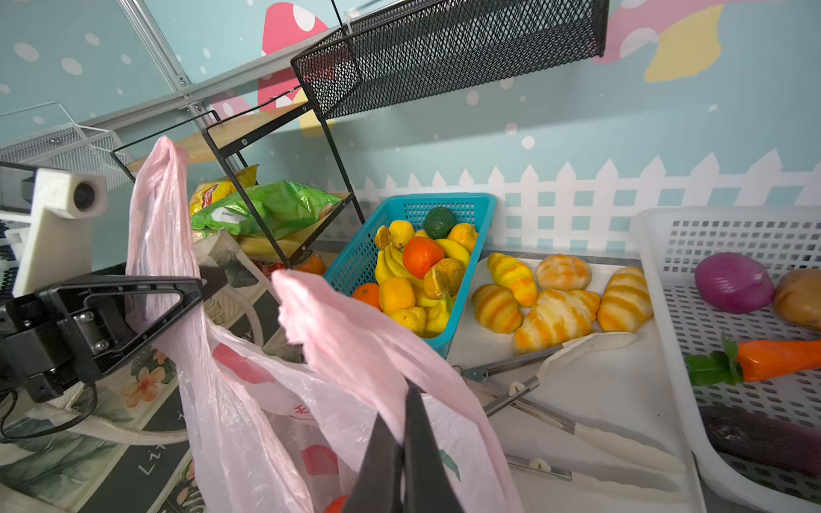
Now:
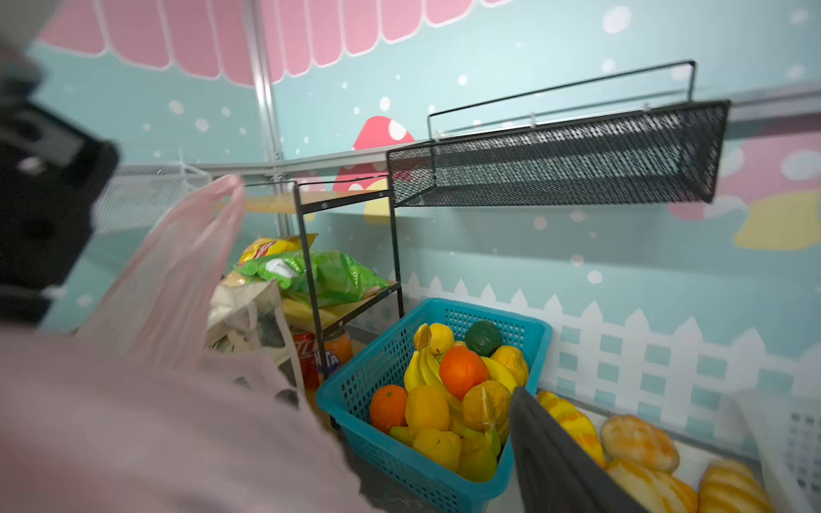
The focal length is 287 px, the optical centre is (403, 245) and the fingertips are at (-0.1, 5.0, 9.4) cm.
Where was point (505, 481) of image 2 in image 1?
[453, 331]
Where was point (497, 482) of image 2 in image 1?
[446, 334]
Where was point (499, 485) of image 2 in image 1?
[448, 335]
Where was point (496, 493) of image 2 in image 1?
[446, 341]
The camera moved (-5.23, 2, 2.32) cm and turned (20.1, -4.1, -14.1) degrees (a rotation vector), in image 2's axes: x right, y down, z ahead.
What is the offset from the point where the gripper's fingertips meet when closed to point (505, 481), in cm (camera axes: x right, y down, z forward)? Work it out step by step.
Same point in image 1: (453, 331)
Lens distortion: small
Corrected for the turn = (453, 331) rotated by (-20.1, 4.1, 14.1) degrees = (445, 477)
Disparity in x = 445 - 505 = -60 px
Pixels from centre = 445 - 403 = 42 px
Depth = (focal length * move right - pixels from centre * move ahead) / disparity = (287 * (-5.23) - 42 * 2.32) / (-60) = (-1501.01 - 97.44) / (-60) = -1598.45 / (-60) = 26.6 cm
Right of the camera: about 9.5 cm
Down from the camera: about 20.5 cm
Offset = (right, down, depth) - fingertips = (9.5, 20.5, 26.6) - (-0.1, 5.0, 9.4) = (9.6, 15.5, 17.2) cm
Would closing now pinch that exact spot? no
